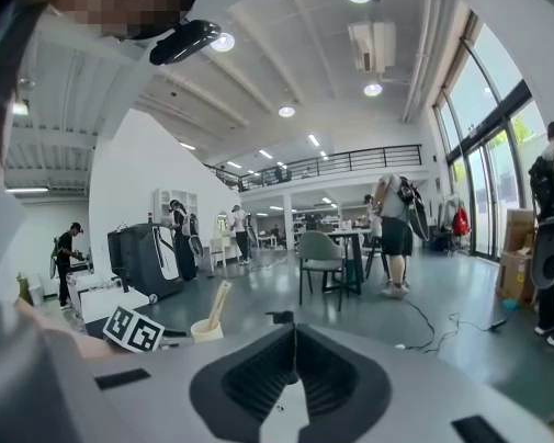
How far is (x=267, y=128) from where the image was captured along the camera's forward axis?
7244 mm

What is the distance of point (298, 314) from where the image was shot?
4.705 feet

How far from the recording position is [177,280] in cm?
229.6

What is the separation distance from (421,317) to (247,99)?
8.189 metres

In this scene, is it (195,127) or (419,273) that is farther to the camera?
(195,127)

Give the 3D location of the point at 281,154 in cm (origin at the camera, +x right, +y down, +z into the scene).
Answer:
(17.8, -347.7, 834.0)

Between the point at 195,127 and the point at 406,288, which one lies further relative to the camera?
the point at 195,127

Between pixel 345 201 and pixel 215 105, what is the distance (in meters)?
6.685

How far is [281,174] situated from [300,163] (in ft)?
5.460

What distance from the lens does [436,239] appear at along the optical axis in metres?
3.513

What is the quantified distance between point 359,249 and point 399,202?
717 millimetres

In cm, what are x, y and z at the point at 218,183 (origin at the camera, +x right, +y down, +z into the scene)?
(-171.5, -112.6, 482.6)

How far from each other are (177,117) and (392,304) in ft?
28.984

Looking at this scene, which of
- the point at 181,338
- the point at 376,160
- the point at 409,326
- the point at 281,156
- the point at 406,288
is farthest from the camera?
the point at 281,156

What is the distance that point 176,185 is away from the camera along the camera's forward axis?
3.587 metres

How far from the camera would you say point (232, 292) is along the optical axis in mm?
2243

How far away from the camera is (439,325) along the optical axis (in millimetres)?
776

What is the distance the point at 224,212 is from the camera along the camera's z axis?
4888 millimetres

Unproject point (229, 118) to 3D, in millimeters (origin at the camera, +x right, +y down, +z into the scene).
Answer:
(-2174, -4601, 6921)

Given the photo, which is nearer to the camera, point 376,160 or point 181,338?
point 181,338

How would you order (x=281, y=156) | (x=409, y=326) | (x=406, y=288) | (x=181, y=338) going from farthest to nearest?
(x=281, y=156) > (x=406, y=288) > (x=409, y=326) > (x=181, y=338)

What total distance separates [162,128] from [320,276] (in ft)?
15.461

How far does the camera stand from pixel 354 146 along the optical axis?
5735 mm
